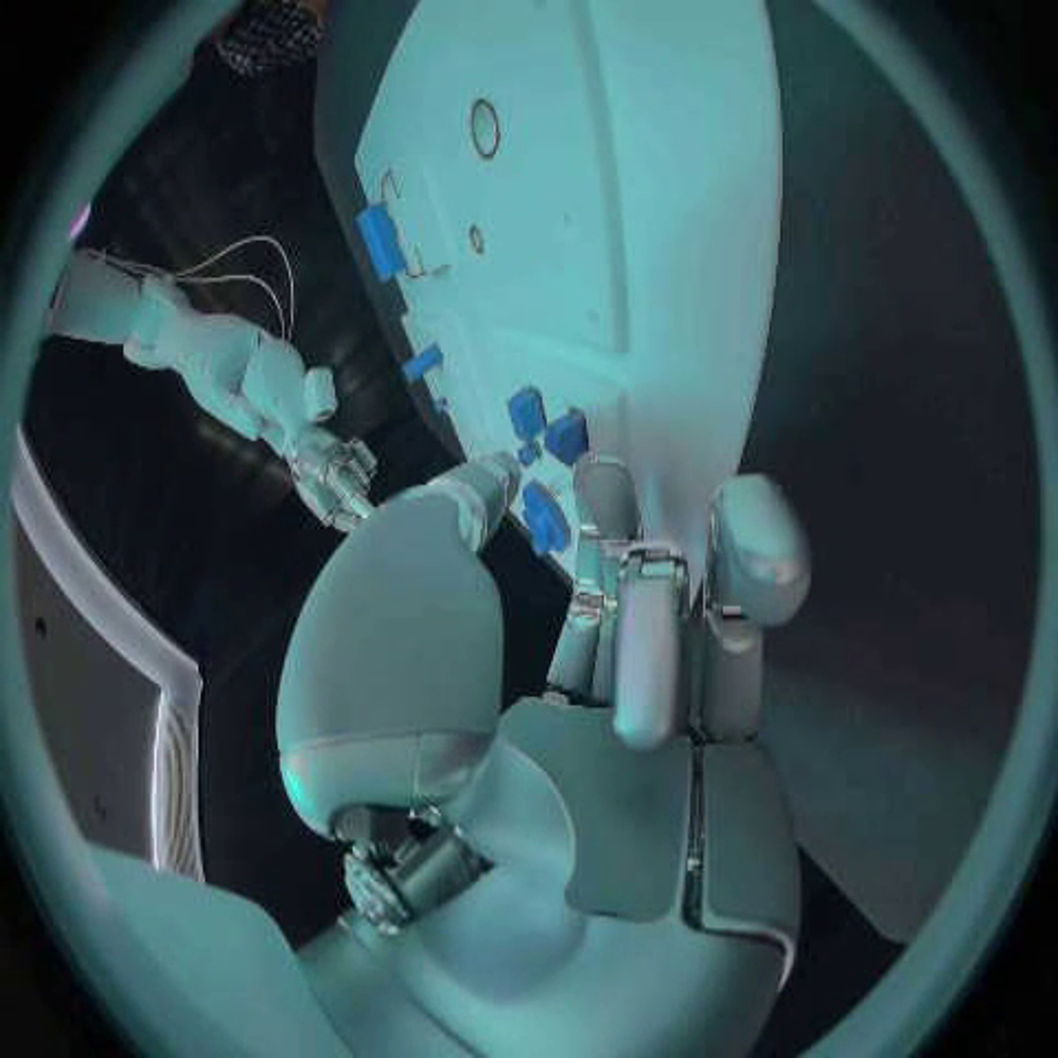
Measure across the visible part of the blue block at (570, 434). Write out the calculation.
Real size ≈ 2.3 cm
Edge pixels: (552, 453), (585, 420)
Size in pixels = √((585 − 552)² + (453 − 420)²) = 47 px
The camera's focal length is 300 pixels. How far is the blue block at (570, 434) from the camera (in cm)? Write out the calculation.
Distance = focal length × real size ÷ size in pixels = 300 × 2.3 ÷ 47 = 14.7 cm
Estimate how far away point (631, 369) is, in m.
0.117
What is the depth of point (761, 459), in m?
0.091
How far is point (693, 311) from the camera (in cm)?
8.3
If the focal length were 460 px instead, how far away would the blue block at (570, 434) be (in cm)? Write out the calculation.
Distance = focal length × real size ÷ size in pixels = 460 × 2.3 ÷ 47 = 22.5 cm
